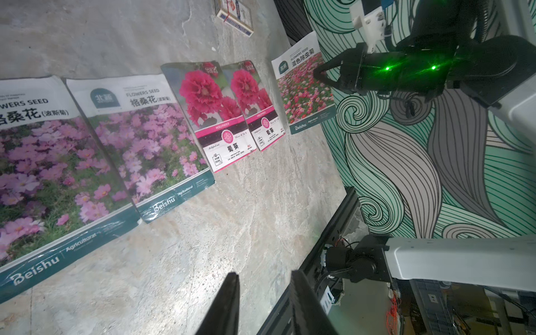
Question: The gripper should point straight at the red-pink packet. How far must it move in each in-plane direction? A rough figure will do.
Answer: 9 cm right, then 5 cm up

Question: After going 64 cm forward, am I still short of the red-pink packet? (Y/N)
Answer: N

